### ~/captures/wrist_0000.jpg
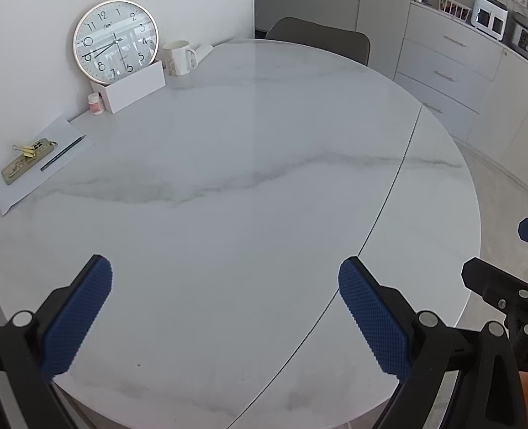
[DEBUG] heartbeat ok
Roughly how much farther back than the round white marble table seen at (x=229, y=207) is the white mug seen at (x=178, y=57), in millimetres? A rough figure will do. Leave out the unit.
242
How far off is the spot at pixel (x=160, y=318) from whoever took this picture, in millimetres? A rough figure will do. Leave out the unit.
356
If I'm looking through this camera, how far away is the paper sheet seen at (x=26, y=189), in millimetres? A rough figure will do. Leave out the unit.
467
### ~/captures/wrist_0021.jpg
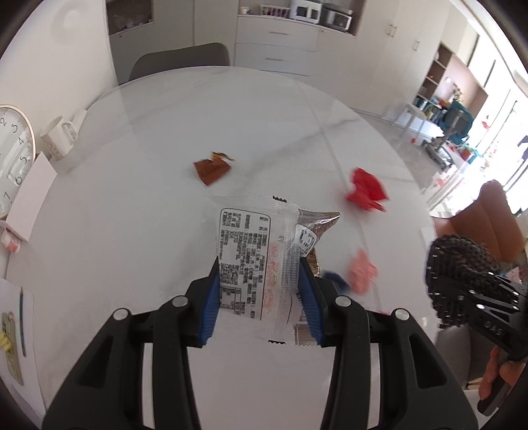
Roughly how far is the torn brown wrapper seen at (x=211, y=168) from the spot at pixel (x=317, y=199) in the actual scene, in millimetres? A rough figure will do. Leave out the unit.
188
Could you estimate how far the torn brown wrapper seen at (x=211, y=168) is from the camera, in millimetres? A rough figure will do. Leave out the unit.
333
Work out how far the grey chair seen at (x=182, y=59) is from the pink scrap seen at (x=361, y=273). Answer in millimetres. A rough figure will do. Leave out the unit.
967
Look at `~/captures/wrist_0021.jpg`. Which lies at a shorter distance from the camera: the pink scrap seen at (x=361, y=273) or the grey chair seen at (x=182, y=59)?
pink scrap
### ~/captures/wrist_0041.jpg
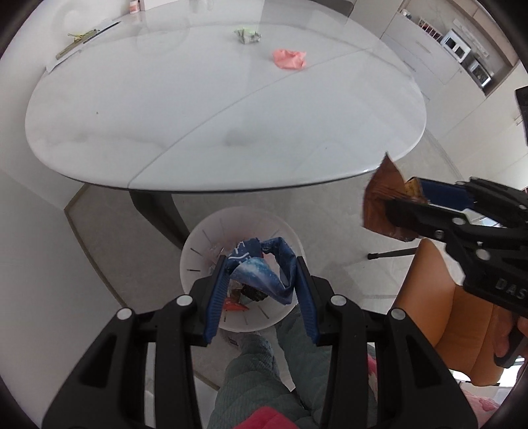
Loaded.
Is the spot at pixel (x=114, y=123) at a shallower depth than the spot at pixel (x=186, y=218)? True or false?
True.
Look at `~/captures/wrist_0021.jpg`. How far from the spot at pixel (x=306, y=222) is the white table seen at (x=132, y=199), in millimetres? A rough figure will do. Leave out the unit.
301
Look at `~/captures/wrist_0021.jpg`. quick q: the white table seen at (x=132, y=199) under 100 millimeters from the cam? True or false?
False.
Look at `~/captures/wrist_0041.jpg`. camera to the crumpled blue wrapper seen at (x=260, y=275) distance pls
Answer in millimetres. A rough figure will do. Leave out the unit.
103
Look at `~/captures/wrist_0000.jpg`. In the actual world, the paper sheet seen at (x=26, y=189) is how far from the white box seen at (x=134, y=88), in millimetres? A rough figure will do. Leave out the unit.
394
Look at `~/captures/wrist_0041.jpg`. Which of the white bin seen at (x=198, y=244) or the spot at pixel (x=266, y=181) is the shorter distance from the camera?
spot at pixel (x=266, y=181)
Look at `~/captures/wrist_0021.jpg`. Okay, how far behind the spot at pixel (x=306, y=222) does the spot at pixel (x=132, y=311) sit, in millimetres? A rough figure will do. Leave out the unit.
80
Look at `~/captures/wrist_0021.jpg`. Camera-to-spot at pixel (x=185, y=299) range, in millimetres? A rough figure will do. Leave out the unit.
76
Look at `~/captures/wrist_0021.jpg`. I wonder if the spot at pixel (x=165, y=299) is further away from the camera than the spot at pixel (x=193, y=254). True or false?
False.
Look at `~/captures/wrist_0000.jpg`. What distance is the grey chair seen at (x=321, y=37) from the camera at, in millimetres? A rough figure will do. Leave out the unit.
973
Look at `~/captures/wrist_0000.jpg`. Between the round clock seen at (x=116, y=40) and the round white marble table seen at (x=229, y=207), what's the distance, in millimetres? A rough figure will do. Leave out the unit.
575
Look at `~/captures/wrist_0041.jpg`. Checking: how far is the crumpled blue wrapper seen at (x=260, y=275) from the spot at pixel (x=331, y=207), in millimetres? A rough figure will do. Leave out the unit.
1029
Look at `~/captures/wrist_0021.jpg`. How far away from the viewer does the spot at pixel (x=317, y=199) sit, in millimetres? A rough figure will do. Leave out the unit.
337
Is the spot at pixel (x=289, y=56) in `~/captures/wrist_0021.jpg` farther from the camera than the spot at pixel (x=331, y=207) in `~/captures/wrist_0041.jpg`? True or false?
True.
